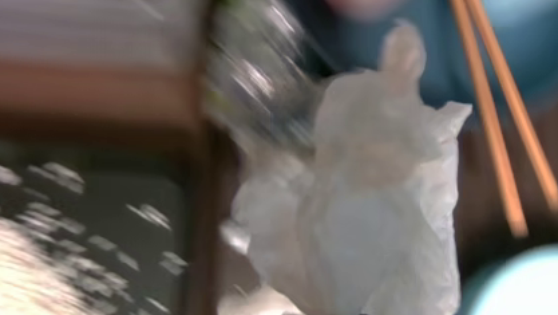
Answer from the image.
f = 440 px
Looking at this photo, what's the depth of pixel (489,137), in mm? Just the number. 212
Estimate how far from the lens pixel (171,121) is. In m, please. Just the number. 0.264
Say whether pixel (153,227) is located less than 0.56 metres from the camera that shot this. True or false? True.
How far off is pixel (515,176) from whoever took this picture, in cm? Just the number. 26.9
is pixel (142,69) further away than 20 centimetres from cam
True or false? True.
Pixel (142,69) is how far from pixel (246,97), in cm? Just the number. 6.6
